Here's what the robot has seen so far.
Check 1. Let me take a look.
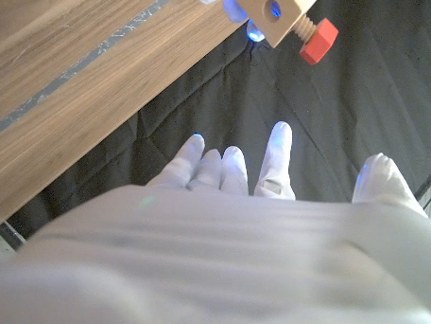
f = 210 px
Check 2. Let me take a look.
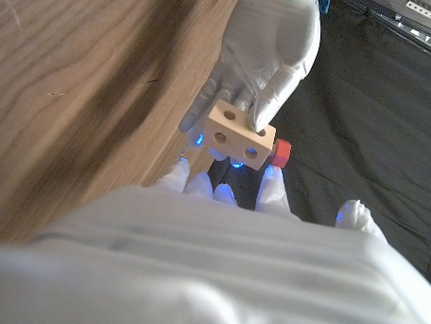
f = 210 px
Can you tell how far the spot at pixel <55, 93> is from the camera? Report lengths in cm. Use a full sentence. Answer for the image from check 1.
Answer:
The range from the camera to the spot at pixel <55, 93> is 35.5 cm.
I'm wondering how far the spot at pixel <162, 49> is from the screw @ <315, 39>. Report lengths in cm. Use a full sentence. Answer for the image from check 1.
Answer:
The spot at pixel <162, 49> lies at a distance from the screw @ <315, 39> of about 38.7 cm.
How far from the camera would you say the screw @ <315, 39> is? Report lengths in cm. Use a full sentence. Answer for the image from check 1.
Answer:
From where the picture was taken, the screw @ <315, 39> is about 12.5 cm away.
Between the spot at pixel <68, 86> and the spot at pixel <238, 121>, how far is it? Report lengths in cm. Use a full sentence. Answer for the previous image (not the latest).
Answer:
The direct distance between the spot at pixel <238, 121> and the spot at pixel <68, 86> works out to 38.6 cm.
